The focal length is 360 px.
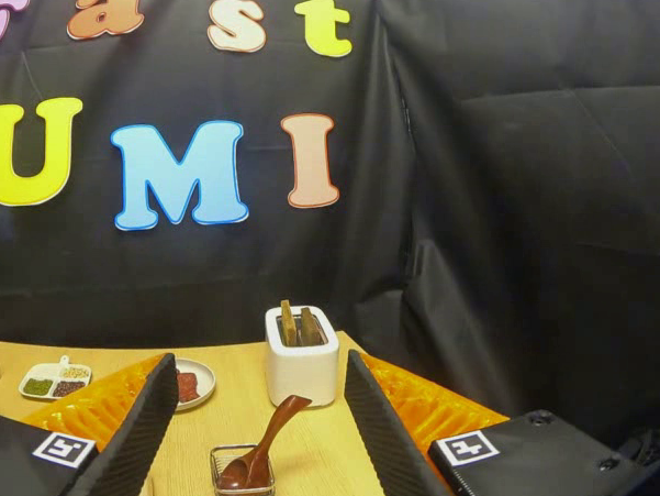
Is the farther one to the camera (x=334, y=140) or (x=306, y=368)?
(x=334, y=140)

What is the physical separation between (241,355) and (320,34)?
3.774 ft

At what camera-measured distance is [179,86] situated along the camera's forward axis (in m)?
0.79

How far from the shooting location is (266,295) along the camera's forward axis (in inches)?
39.75

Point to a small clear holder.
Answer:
(243, 480)

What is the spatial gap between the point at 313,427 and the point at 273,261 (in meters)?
0.57

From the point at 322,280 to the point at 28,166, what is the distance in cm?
92.8

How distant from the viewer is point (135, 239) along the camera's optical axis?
80.5 cm

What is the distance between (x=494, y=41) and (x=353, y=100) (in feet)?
1.75

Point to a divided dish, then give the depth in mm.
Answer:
(56, 381), 544 mm

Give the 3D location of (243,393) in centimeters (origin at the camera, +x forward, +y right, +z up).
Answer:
(65.5, -16.2, -34.3)

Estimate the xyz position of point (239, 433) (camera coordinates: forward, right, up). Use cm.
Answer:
(52.5, -13.7, -37.5)

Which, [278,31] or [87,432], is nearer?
[87,432]

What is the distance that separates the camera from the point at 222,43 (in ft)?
2.74

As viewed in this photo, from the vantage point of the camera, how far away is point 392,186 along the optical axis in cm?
114.5

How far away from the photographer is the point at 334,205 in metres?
1.09

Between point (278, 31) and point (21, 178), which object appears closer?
point (21, 178)

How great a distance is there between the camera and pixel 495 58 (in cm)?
79.1

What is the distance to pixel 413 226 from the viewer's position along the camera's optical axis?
118.7 cm

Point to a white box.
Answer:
[301,363]
